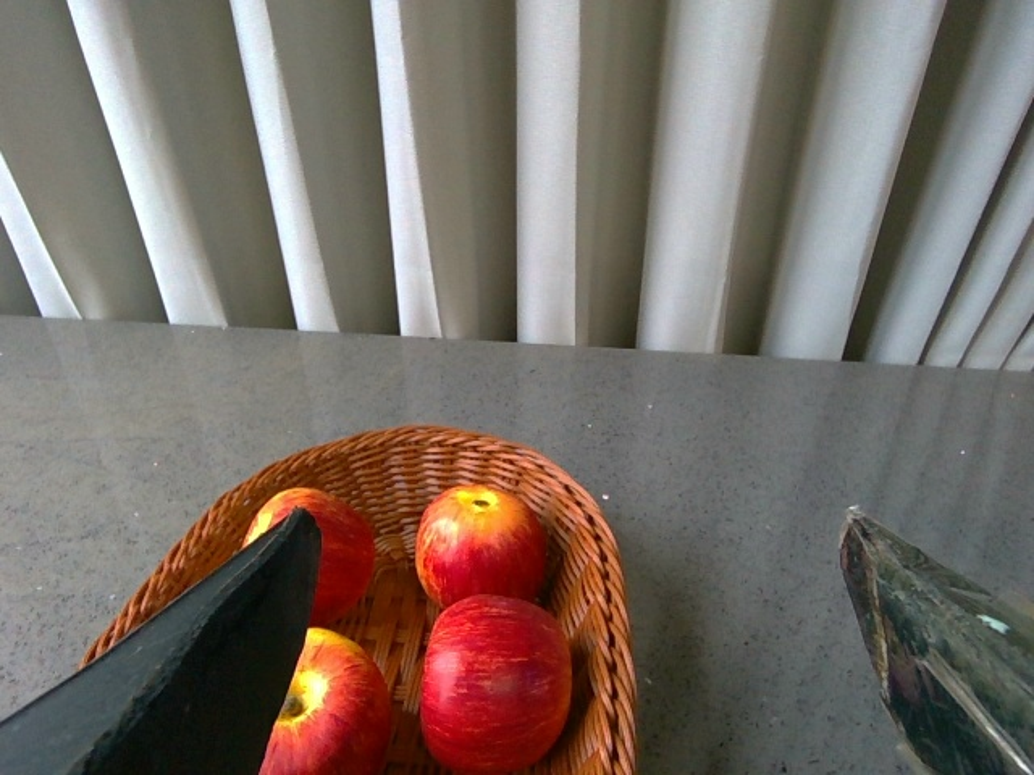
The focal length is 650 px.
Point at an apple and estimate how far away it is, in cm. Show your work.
Location: (496, 662)
Endpoints: (422, 684), (571, 684)
Span in the image = 571 − 422 = 149 px
True span ≈ 6.1 cm
Distance = focal length × true span ÷ span in the image = 650 × 6.1 ÷ 149 = 26.6 cm
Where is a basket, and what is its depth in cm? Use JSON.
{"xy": [390, 472], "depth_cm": 43.0}
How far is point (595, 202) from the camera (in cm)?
62.4
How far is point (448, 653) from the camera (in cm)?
26.2
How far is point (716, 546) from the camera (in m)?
0.440
